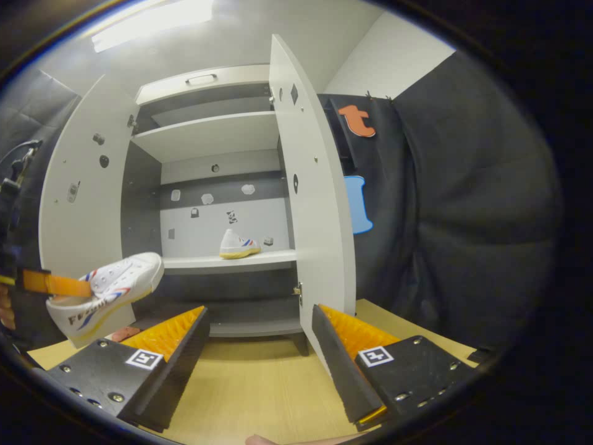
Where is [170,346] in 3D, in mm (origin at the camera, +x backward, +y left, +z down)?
(-70, 63, 76)

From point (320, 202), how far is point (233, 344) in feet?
1.790

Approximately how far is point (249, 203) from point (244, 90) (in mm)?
514

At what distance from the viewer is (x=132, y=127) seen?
16.25 inches

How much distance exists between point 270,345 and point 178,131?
0.831 metres

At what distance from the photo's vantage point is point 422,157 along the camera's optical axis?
968mm

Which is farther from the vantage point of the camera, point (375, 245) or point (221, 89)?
point (375, 245)

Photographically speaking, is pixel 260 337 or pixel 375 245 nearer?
pixel 260 337

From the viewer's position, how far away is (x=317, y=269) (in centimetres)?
28.7

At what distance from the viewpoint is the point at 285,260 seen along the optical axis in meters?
0.455

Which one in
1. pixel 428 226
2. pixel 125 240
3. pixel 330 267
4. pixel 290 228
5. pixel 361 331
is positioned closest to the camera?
pixel 361 331

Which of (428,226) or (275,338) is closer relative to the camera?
(275,338)

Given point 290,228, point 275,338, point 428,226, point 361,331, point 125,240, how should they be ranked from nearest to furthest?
point 361,331 → point 125,240 → point 275,338 → point 290,228 → point 428,226

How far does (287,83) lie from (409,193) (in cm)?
99.0

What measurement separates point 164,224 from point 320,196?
0.733 meters

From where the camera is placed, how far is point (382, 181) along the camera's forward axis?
1.009 meters

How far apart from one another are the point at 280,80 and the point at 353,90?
1.762 meters

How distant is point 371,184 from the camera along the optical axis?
3.289ft

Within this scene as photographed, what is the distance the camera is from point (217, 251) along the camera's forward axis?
28.45 inches

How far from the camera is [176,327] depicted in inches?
3.61

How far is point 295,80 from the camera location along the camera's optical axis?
25.7 centimetres

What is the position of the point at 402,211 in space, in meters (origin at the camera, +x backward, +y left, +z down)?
(-1.010, -0.605, -0.075)

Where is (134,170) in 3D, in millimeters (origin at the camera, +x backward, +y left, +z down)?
(-485, 539, -212)
